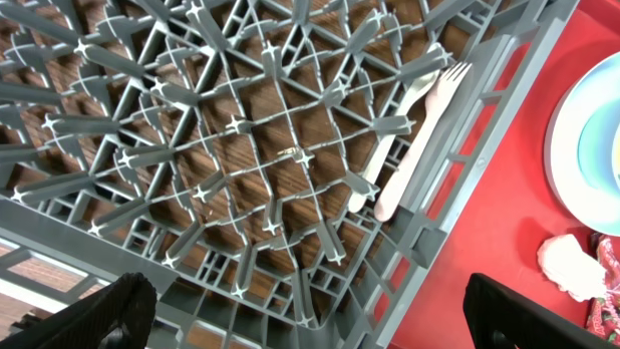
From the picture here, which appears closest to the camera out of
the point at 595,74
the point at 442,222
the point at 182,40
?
the point at 442,222

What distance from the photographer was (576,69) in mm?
321

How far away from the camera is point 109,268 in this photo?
0.261 m

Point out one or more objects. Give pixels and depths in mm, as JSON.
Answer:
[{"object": "white fork", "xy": [428, 124], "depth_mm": 289}]

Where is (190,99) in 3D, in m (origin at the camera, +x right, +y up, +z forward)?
(-0.100, 0.062, 0.270)

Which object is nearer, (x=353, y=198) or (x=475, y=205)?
(x=353, y=198)

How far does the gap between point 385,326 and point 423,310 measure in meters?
0.130

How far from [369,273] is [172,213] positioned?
19.0cm

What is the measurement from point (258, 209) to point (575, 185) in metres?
0.322

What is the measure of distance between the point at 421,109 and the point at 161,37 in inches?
9.38

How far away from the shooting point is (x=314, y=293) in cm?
32.2

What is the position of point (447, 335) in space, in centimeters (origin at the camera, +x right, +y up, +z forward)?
(14.8, -17.2, 34.5)

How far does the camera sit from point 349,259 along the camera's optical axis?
321 millimetres

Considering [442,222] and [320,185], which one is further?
[320,185]

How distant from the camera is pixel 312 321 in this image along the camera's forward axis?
0.316 meters

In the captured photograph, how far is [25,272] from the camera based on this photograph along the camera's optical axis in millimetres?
248

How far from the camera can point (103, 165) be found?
28.7 centimetres

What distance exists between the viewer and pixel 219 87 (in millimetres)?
272
